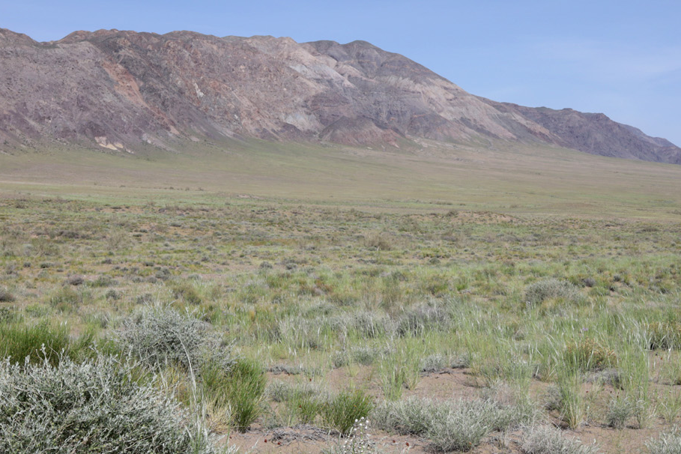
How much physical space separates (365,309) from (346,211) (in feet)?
137

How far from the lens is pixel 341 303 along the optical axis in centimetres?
1400

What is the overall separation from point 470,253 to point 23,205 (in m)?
34.5

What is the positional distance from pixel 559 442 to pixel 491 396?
1449mm

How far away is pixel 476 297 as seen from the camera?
49.8ft

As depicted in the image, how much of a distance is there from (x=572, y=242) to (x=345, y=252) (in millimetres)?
12859

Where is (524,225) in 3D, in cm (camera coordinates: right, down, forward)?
(1240, -5, 4445)

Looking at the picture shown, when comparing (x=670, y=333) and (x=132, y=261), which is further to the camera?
(x=132, y=261)

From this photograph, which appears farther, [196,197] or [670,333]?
[196,197]

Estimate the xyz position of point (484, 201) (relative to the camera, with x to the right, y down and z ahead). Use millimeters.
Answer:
(16375, -2807, 75168)

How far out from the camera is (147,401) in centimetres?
387

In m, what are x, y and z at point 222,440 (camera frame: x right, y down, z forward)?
(-0.75, 1.37, 4.35)

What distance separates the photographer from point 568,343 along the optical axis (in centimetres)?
822

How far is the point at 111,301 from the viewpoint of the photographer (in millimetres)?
14002

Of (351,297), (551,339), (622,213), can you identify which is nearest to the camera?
(551,339)

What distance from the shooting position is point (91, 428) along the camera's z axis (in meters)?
3.68

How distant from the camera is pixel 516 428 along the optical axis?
561 cm

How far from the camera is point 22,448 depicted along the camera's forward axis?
3554 mm

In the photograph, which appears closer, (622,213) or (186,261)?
(186,261)

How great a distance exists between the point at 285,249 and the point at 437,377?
64.9 feet

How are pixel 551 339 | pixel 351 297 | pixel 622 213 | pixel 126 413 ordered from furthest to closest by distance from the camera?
pixel 622 213 → pixel 351 297 → pixel 551 339 → pixel 126 413

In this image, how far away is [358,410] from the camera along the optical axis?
5.73 meters

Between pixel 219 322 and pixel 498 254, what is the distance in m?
18.2
